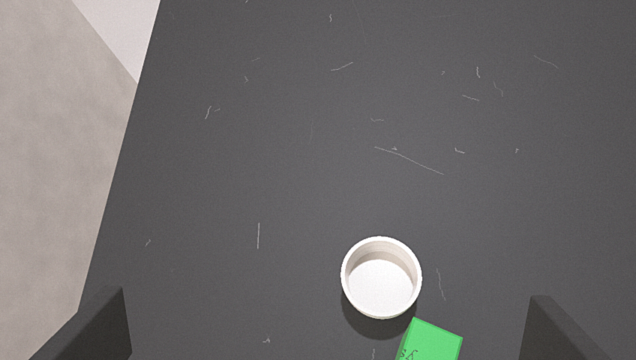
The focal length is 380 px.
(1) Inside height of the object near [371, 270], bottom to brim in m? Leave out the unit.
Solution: 0.015
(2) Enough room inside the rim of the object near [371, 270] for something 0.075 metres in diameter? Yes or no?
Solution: No
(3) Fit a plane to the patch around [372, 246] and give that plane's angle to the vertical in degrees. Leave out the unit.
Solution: 4
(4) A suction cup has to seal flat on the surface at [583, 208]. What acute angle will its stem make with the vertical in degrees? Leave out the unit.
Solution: 0
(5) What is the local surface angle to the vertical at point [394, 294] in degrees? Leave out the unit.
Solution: 90
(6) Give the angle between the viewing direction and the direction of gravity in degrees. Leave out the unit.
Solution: 29
